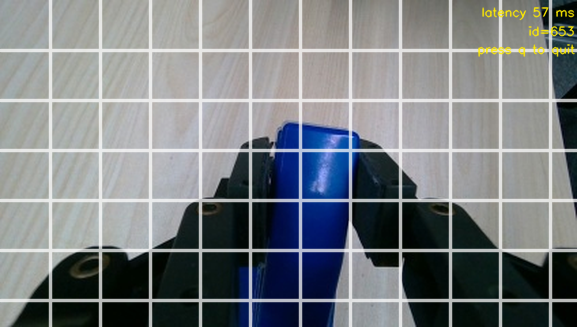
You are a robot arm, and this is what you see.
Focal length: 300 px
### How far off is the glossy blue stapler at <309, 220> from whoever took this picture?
Roughly 0.087 metres.

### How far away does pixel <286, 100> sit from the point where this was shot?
Approximately 0.195 metres.

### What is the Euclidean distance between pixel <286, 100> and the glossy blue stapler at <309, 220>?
Just about 0.123 metres.

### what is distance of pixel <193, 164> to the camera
Looks like 0.178 metres.

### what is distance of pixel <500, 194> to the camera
Looks like 0.175 metres.

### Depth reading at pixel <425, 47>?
Around 0.214 metres.

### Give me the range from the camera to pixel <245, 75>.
Depth: 0.202 metres.

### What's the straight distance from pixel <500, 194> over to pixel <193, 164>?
Close to 0.185 metres.

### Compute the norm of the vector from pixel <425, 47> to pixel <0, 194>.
About 0.289 metres, straight-line.

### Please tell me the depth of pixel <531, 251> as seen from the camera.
About 0.164 metres from the camera.

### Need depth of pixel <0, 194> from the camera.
Roughly 0.170 metres from the viewpoint.

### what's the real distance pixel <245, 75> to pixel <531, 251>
About 0.202 metres, straight-line.

